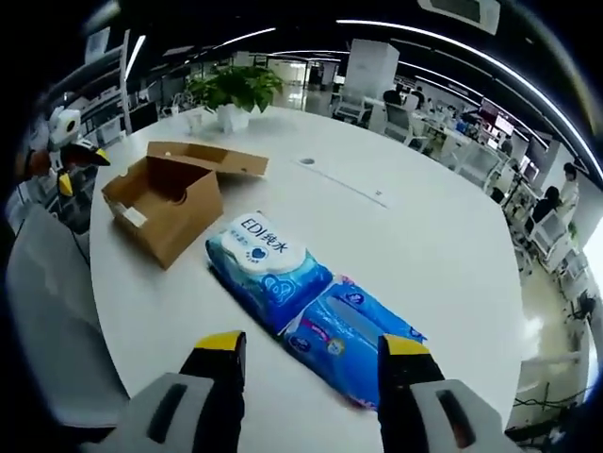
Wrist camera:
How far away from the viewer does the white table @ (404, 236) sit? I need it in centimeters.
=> 35.5 cm.
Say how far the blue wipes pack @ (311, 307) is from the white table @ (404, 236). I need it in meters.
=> My estimate is 0.260 m.
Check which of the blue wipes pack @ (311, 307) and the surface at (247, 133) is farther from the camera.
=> I think the surface at (247, 133).
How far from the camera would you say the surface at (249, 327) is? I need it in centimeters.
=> Close to 21.4 cm.
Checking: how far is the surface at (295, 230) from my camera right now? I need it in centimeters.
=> Close to 33.2 cm.
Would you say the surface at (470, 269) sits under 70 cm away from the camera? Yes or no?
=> Yes.
